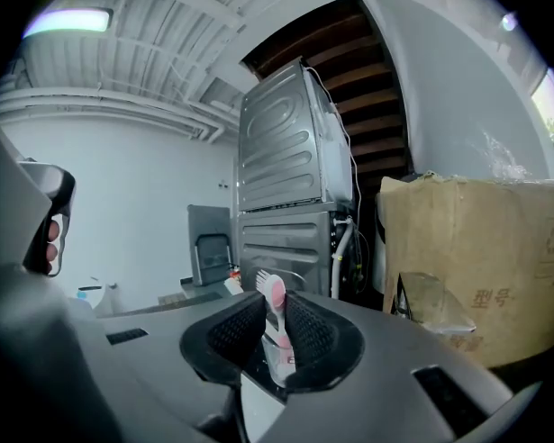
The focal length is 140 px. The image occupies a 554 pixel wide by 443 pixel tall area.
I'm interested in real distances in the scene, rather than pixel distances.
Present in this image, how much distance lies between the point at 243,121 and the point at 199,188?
1493 millimetres

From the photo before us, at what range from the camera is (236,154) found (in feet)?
7.641

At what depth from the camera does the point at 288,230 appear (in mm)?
529

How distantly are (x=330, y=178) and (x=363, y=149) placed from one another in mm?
1431

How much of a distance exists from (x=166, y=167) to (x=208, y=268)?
1510 millimetres

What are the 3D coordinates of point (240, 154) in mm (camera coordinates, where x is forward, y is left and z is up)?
(715, 205, 380)

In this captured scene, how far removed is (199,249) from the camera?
1.640m

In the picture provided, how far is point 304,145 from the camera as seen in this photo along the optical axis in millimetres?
480

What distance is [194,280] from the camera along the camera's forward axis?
1.563 metres

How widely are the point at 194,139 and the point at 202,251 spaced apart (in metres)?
1.715

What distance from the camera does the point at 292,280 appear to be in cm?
52.1

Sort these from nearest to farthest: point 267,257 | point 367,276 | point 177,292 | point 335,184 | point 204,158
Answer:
point 335,184
point 267,257
point 367,276
point 177,292
point 204,158

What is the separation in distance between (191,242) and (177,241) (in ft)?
0.785

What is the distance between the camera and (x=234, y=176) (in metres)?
2.309

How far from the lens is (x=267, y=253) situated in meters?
0.608

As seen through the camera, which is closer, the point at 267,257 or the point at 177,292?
the point at 267,257

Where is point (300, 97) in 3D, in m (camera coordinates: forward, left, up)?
(0.476, -0.101, 0.550)

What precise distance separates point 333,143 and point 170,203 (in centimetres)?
195.5

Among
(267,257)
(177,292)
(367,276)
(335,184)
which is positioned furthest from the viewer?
(177,292)

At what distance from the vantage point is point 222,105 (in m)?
1.304

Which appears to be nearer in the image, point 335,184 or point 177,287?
point 335,184

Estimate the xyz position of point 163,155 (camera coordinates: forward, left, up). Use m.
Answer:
(1.457, 1.567, 0.910)

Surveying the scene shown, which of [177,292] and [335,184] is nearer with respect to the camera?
[335,184]
